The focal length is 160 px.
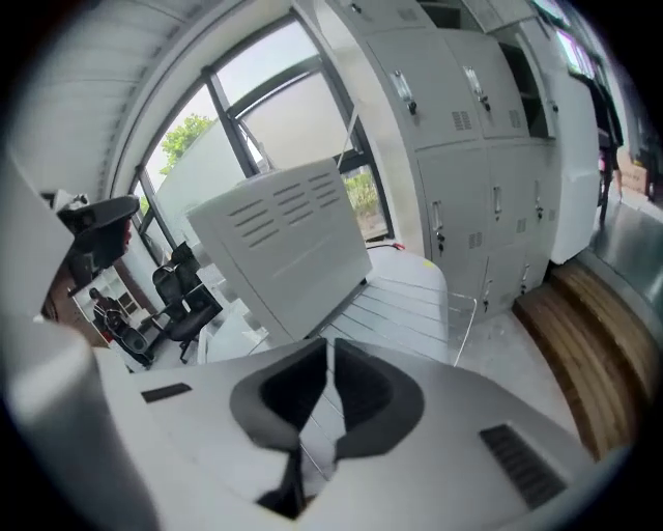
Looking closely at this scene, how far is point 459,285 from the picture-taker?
608 mm

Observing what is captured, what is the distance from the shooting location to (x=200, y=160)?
1102mm

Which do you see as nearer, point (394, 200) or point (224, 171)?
point (394, 200)

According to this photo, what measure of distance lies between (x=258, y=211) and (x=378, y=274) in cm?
30.1

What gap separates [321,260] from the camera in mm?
262

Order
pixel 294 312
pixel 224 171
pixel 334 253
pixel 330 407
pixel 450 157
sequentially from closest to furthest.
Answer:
pixel 330 407 < pixel 294 312 < pixel 334 253 < pixel 450 157 < pixel 224 171

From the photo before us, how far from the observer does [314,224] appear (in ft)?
0.81

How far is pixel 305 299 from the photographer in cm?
25.0

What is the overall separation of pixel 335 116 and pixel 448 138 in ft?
3.54

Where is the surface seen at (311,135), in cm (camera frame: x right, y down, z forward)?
(-16.2, -107.2, 110.7)

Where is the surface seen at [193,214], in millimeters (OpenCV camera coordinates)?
(-156, -54, 140)

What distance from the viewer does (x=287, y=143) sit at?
3.748ft

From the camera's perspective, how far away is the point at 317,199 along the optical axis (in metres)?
0.24

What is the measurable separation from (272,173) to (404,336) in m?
0.31

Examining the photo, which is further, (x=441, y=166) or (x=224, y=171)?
(x=224, y=171)

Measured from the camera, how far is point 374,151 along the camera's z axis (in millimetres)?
859

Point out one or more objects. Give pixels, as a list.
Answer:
- wire rack (409, 305)

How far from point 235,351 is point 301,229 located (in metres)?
0.33
